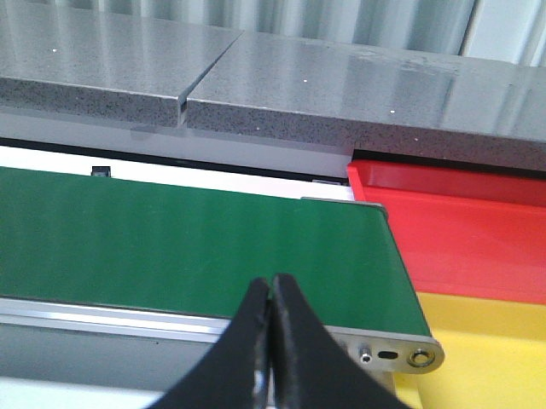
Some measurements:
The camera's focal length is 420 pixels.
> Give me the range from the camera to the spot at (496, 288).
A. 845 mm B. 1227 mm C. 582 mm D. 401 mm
D
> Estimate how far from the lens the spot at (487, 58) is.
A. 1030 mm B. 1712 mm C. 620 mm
A
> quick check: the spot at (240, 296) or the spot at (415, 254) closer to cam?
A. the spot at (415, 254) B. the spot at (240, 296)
B
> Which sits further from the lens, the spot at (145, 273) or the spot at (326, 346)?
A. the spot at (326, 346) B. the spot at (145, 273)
B
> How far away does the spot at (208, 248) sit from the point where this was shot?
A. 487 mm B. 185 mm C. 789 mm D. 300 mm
D
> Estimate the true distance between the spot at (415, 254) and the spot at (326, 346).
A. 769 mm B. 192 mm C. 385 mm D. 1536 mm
C
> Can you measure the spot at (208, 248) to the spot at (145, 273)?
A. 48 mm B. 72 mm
A
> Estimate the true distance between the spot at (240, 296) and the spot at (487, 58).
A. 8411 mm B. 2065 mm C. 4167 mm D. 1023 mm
D
